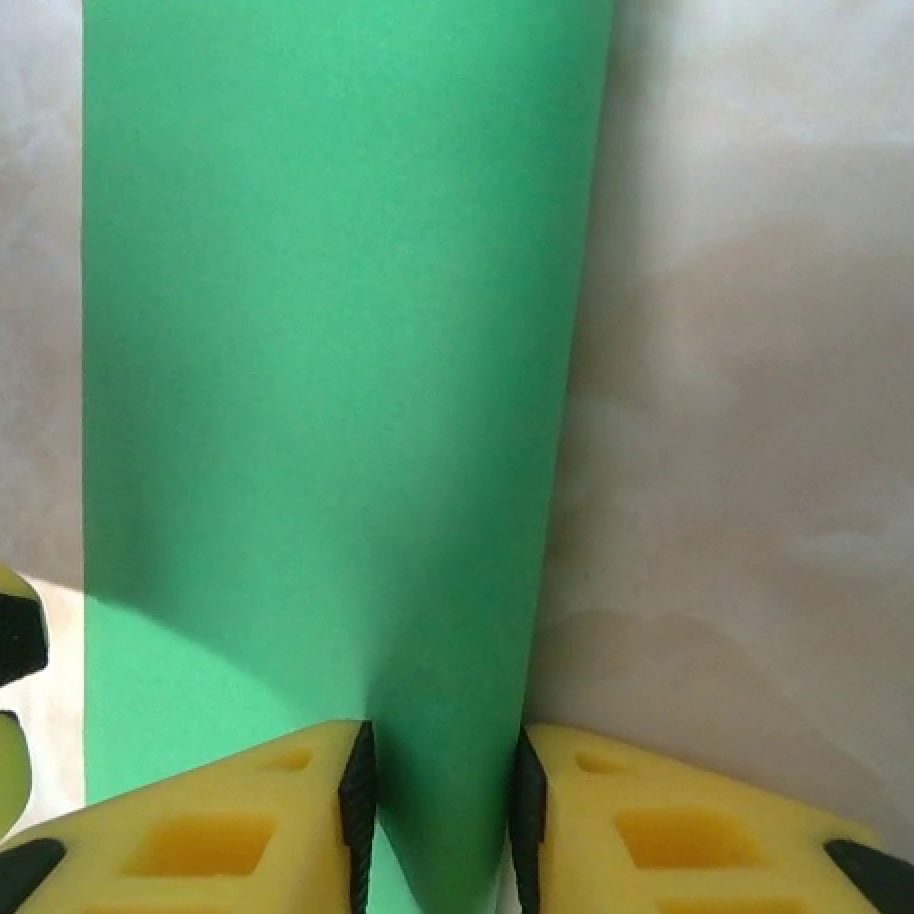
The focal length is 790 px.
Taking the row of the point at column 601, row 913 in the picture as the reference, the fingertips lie above it.
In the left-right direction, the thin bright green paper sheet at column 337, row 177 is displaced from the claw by 1.2 centimetres to the left.
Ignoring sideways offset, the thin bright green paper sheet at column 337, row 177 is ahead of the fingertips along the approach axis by 2.4 centimetres.
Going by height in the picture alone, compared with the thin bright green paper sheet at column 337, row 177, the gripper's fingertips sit lower.
